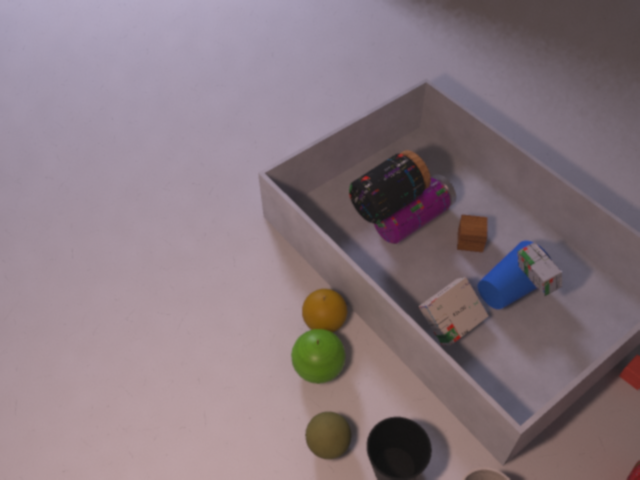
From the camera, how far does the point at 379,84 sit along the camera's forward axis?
1.503 meters

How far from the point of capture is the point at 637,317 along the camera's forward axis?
1127mm

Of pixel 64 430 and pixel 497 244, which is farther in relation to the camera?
pixel 497 244

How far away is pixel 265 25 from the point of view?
164.3 centimetres

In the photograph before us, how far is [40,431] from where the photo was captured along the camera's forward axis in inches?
40.37

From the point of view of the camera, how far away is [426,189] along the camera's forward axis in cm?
121.3

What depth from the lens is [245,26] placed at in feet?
5.386

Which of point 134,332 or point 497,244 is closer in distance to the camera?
point 134,332

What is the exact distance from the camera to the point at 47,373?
1.084 metres

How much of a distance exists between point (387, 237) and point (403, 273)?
0.235 feet

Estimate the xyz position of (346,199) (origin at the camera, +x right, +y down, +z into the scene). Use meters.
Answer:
(0.050, -0.077, 1.295)

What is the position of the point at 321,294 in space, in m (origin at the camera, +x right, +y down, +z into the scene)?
(0.002, 0.087, 1.088)

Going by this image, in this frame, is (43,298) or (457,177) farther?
(457,177)

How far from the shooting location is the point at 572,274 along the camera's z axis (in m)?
1.181

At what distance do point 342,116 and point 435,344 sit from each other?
0.636 m

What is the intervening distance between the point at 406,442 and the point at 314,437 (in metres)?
0.135

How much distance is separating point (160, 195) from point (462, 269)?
1.924 feet
